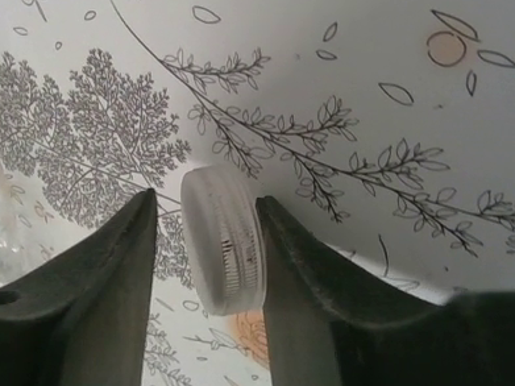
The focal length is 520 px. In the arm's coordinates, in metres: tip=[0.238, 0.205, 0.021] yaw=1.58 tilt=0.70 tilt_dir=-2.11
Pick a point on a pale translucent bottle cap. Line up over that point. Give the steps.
Pale translucent bottle cap: pixel (225, 247)
Going straight down, the gripper lands at: (205, 205)
Gap right in the image: about 0.012 m
Gap up in the image: about -0.003 m
Image right, in the arm's axes = (cos(yaw), sin(yaw)) = (cos(1.58), sin(1.58)) = (-0.009, 1.000)
Image up, in the arm's axes = (-sin(yaw), cos(yaw)) = (-1.000, -0.009)
Move = gap right * image right + gap up * image up = 0.012 * (-0.009, 1.000) + (-0.003) * (-1.000, -0.009) = (0.003, 0.012) m
Goal = tip + move = (0.238, 0.205) + (0.003, 0.012) = (0.241, 0.217) m
Distance to move = sqrt(0.003^2 + 0.012^2) = 0.012 m
Lined up already (within 0.02 m)? 0.012 < 0.02, so yes
